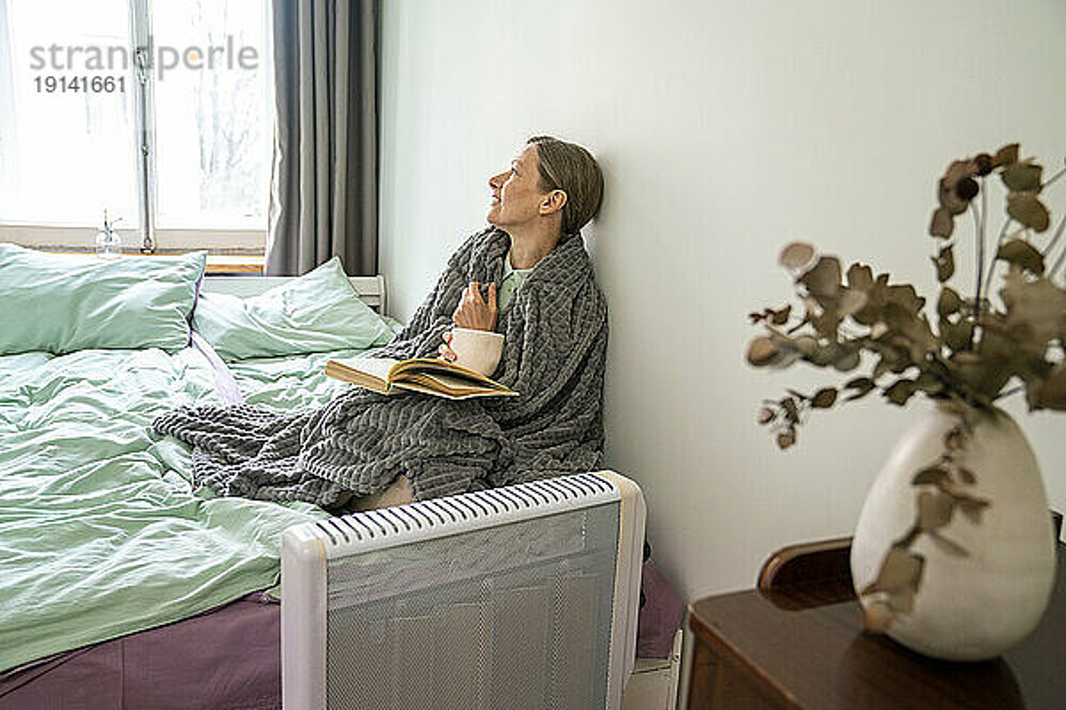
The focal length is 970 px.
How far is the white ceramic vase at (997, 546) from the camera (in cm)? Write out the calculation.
Opposite edges: (940, 409), (941, 659)
Actual size ≈ 18.4 cm
Apparent size = √((941 - 940)² + (659 - 409)²) = 250 px
Distance from the camera = focal length × actual size / apparent size = 970 × 18.4 / 250 = 71.4 cm
